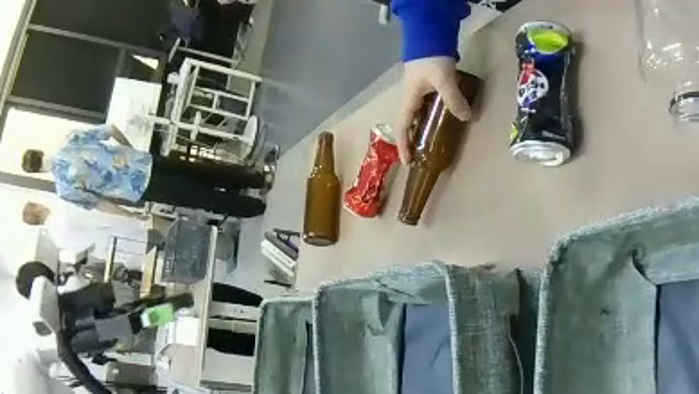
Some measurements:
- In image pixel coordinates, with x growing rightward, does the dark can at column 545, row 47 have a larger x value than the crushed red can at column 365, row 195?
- Yes.
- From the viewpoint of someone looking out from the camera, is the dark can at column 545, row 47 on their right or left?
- Right.
